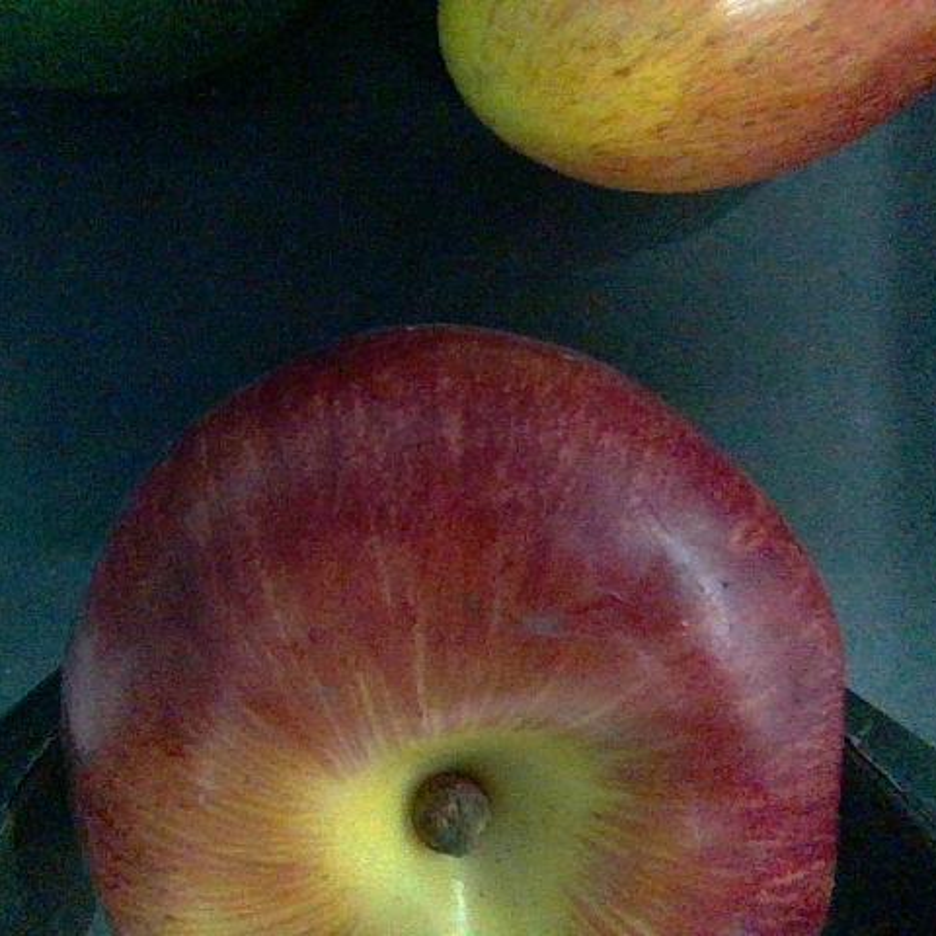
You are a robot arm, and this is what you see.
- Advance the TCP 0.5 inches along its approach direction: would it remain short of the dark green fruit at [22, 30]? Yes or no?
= Yes
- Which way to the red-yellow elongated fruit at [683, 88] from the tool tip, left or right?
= right
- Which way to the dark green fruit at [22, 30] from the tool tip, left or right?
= left
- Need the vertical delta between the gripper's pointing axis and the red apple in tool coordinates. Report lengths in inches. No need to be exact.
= up by 1
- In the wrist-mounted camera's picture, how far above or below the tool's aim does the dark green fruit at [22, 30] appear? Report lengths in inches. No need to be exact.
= up by 3
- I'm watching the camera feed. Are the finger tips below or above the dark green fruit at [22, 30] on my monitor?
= Below
